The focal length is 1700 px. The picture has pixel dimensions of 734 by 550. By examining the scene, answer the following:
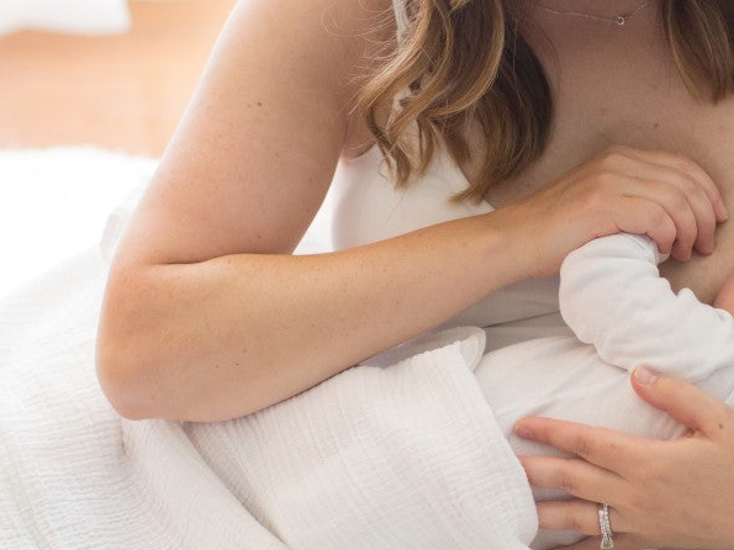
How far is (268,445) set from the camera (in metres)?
1.42

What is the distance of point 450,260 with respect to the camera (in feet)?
4.69

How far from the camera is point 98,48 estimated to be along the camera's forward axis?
3801 mm

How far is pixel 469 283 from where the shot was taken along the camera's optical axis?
1425 millimetres

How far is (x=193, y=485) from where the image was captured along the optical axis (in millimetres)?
1438

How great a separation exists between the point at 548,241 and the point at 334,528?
11.4 inches

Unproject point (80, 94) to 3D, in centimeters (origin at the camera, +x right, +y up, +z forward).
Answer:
(-58, 37, 361)

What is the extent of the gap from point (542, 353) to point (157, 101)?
7.24 feet

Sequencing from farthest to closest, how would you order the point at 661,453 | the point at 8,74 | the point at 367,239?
the point at 8,74 → the point at 367,239 → the point at 661,453

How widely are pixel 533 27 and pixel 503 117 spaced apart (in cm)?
9

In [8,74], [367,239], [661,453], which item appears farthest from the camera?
[8,74]

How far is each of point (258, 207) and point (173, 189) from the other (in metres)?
0.07

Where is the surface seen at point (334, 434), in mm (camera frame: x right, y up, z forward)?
(-24, -128, 1385)

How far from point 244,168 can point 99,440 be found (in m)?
0.26

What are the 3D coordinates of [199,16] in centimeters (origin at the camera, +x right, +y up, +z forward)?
(-37, 58, 388)

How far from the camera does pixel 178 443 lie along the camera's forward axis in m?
1.46

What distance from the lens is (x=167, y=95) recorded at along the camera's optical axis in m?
3.54

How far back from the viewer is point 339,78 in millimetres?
1473

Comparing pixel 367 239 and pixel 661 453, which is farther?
pixel 367 239

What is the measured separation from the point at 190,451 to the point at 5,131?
2160 millimetres

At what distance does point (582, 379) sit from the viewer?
1.40m

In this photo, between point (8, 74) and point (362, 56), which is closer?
point (362, 56)
